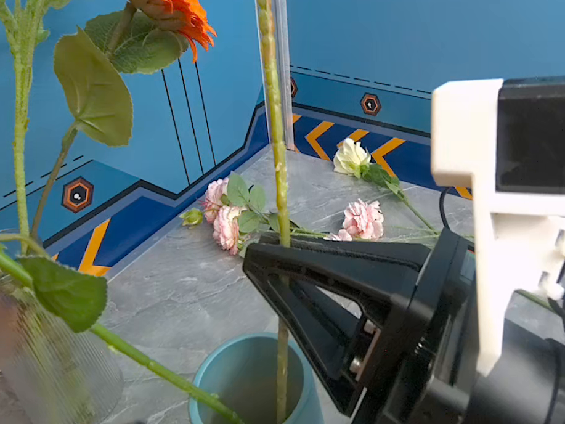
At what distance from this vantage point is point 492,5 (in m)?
0.617

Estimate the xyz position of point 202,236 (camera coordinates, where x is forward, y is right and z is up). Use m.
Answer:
(0.710, -0.123, -0.037)

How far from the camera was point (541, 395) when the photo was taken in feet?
0.443

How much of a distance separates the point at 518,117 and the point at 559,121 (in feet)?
0.037

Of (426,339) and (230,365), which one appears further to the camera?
(230,365)

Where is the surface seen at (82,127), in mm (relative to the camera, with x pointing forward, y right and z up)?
(352, -149, 61)

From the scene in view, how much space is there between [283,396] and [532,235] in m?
0.182

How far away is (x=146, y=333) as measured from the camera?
57.1cm

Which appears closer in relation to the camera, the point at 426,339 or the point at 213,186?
the point at 426,339

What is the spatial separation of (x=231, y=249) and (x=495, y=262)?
56.1 cm

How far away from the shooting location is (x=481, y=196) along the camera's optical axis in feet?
0.398

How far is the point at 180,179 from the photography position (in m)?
0.785

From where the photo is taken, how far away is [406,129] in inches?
31.98

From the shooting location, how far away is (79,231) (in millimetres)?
647

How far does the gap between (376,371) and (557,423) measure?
0.065 meters

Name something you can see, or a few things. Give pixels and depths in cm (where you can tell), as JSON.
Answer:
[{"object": "loose flowers", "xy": [362, 219], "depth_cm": 64.1}, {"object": "glass vase", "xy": [54, 376]}, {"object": "held stem", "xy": [270, 68]}]

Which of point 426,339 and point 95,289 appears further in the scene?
point 95,289

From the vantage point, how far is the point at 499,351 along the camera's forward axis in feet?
0.428
